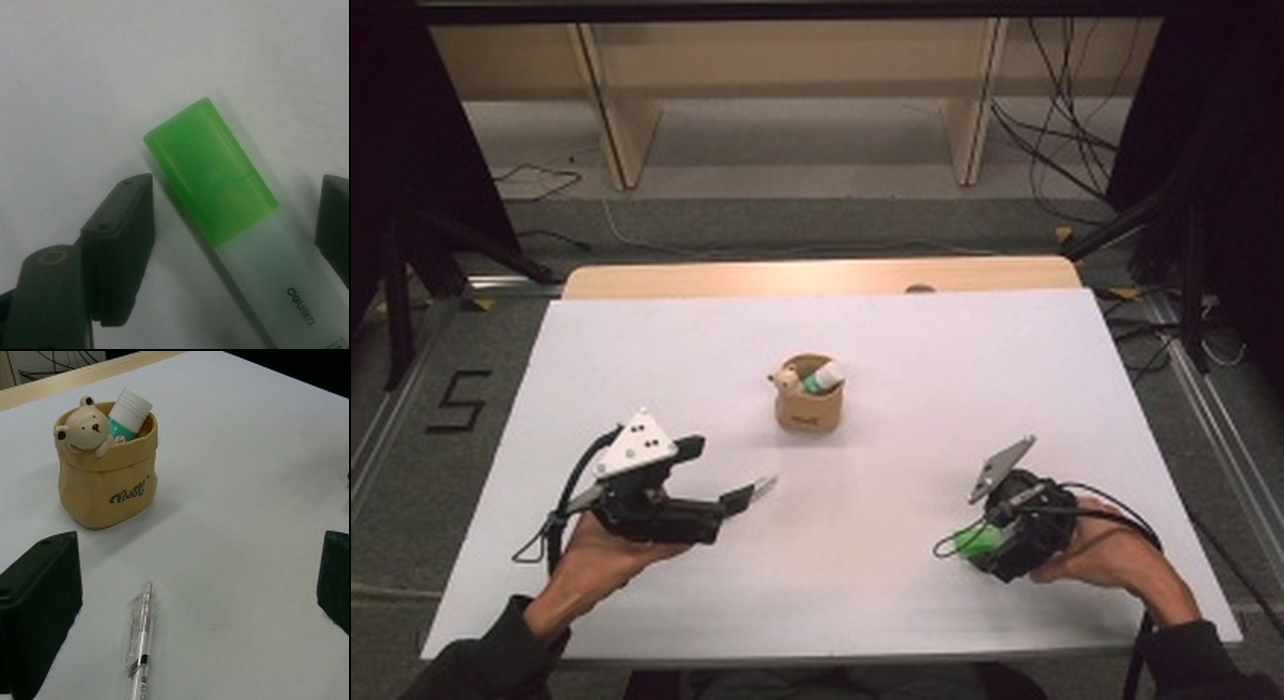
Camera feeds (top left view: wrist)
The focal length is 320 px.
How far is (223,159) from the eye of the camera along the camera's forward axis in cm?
9.3

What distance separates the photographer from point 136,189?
0.08 meters

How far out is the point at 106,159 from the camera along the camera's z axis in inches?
4.44

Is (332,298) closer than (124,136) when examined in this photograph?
Yes

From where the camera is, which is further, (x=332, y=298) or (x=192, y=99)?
(x=192, y=99)

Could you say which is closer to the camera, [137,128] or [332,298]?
[332,298]

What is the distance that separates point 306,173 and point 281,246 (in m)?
0.03

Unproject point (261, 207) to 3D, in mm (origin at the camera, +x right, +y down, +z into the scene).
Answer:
(25, 10, 91)

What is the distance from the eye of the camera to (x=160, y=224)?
0.11 m

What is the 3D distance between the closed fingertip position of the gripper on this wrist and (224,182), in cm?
2.0

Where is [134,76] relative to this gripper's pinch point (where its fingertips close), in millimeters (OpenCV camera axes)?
(-34, -41, 3)

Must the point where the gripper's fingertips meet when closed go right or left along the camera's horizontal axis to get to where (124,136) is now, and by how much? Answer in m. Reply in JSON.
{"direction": "left", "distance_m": 0.038}

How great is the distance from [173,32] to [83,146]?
0.05 metres

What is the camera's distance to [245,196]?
9.1 cm

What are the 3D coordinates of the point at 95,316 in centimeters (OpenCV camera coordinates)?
(-1.6, 2.9, 6.7)

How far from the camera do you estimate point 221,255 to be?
0.09 m

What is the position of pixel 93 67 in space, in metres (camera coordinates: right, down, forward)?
(-0.028, -0.038, 0.115)

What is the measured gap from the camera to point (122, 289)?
0.07 m

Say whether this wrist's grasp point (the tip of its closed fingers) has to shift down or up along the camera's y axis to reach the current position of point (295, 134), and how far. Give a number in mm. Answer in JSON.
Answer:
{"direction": "up", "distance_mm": 21}

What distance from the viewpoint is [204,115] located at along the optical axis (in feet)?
0.31

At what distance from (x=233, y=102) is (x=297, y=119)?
2.4 cm

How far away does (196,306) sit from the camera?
0.11 m

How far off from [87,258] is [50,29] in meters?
0.09
